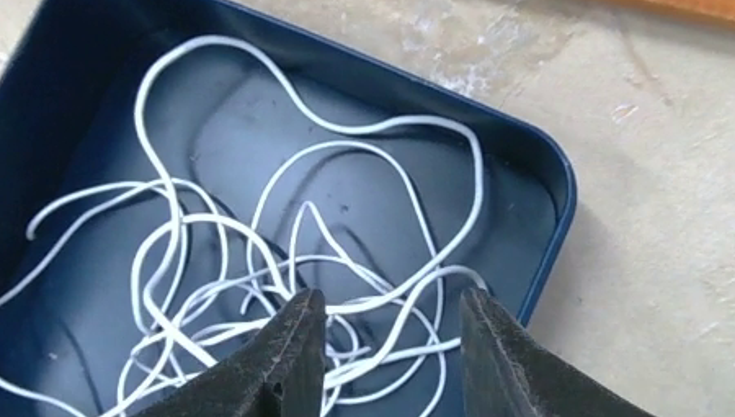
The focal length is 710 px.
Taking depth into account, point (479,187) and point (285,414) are 16.1cm apart.
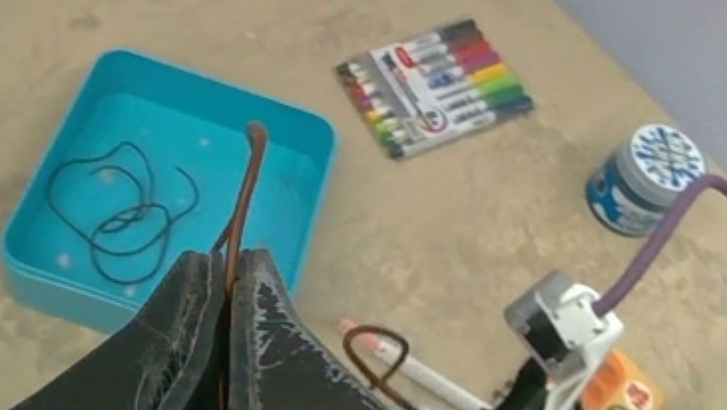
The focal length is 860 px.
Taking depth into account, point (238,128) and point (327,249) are 11.6cm apart.
